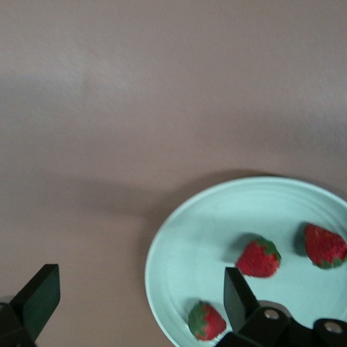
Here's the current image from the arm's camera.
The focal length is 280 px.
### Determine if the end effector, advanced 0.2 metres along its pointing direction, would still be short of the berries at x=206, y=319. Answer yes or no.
No.

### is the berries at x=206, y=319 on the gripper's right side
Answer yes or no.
Yes.

